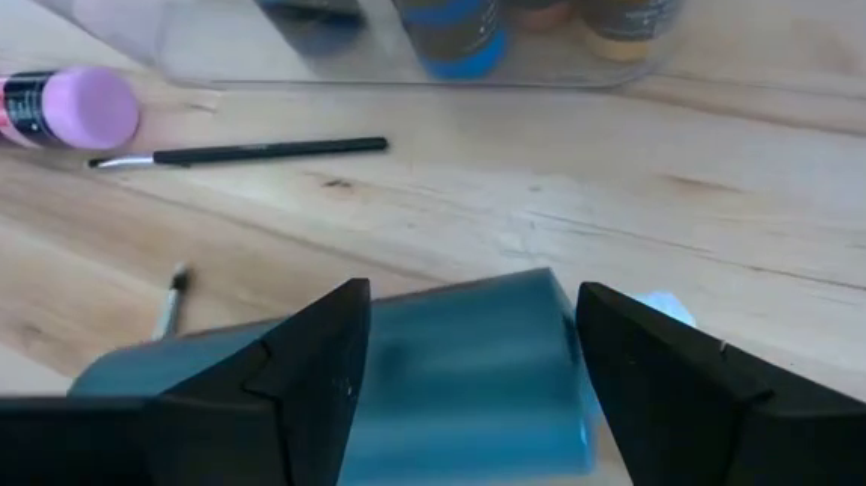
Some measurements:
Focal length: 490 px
1. Which sits closer to the frame's right border: the pink bottle at <49, 106> or the blue bottle at <444, 358>?
The blue bottle
2. If the blue bottle at <444, 358> slides left in the image, does the sideways gap between it and the pink bottle at <49, 106> get smaller?
Yes
3. Which of the pink bottle at <49, 106> or the blue bottle at <444, 358> leaves more empty space between itself and the top of the image?
The blue bottle
